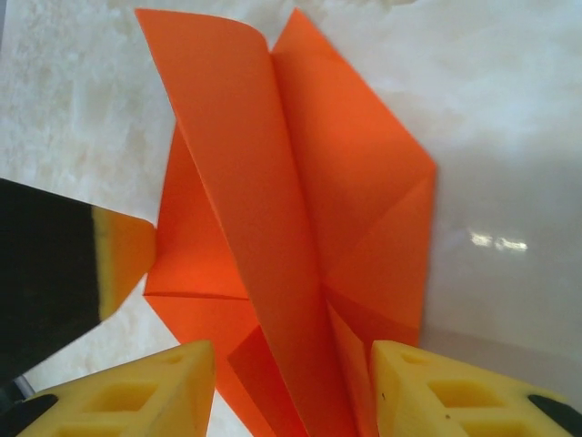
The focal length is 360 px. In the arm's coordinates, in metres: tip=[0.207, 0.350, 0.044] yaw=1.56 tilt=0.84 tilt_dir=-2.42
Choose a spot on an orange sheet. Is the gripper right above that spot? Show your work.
Orange sheet: at (294, 225)
Going straight down, the gripper lands at: (347, 340)
Offset right in the picture ≈ -0.014 m
Offset up in the picture ≈ 0.038 m
Picture right, in the arm's axes = (cos(yaw), sin(yaw)) = (cos(1.56), sin(1.56)) = (0.011, 1.000)
Picture up, in the arm's axes = (-sin(yaw), cos(yaw)) = (-1.000, 0.011)
Move = offset right · picture right + offset up · picture up = -0.014 · (0.011, 1.000) + 0.038 · (-1.000, 0.011) = (-0.038, -0.014) m
Target = tip + move = (0.207, 0.350) + (-0.038, -0.014) = (0.169, 0.336) m
Distance to move = √((-0.038)² + (-0.014)²) = 0.040 m
Lined up (within 0.02 m)? 0.040 ≥ 0.02, so no
